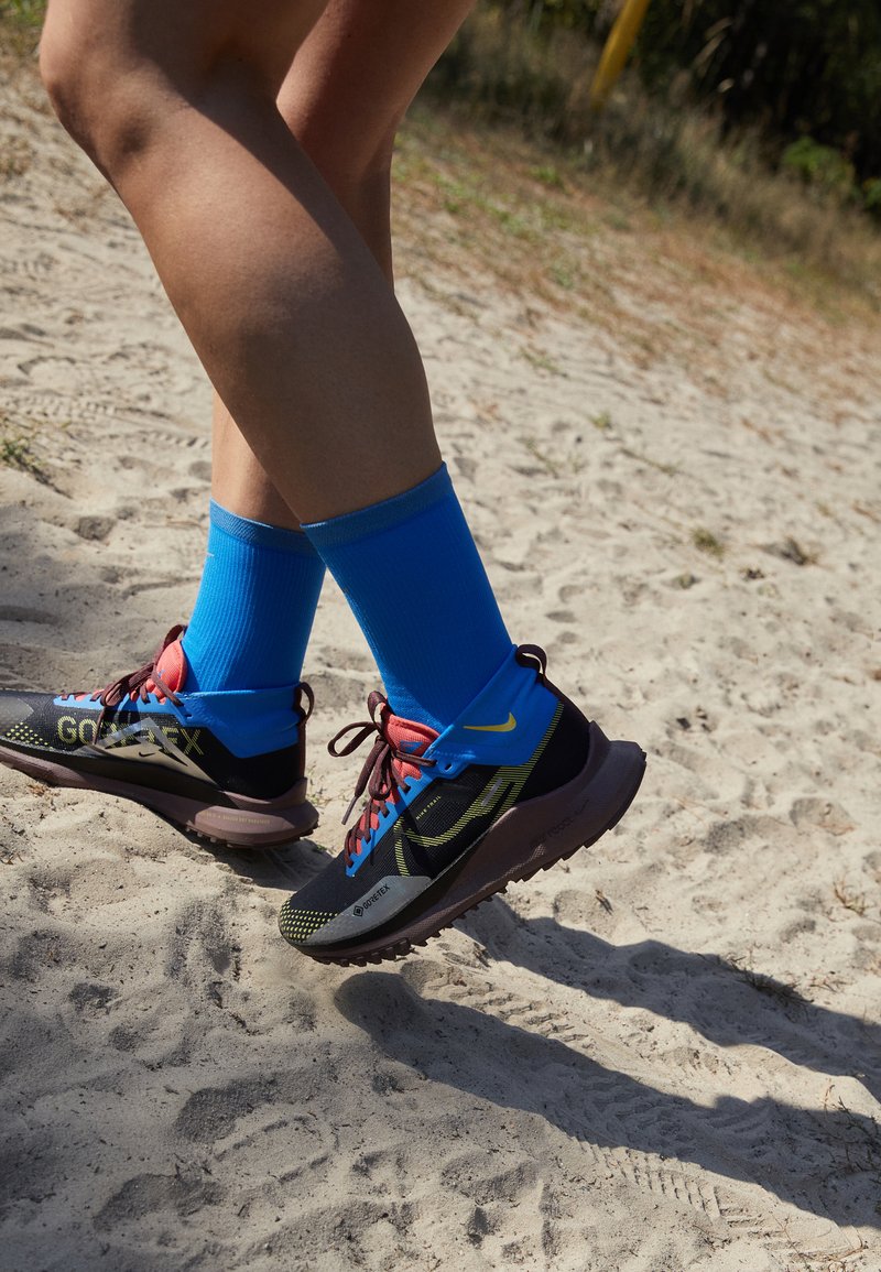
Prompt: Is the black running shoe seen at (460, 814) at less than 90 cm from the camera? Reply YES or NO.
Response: NO

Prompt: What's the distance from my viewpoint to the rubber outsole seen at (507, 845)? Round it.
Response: 123 cm

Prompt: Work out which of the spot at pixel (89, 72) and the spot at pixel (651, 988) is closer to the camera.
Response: the spot at pixel (89, 72)

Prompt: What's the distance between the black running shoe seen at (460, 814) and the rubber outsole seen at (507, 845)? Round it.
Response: 4 cm

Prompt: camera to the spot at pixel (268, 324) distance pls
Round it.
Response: 108 cm

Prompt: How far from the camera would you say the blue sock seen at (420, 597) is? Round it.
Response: 117 cm

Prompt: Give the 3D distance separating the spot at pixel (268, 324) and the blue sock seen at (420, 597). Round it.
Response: 20 cm

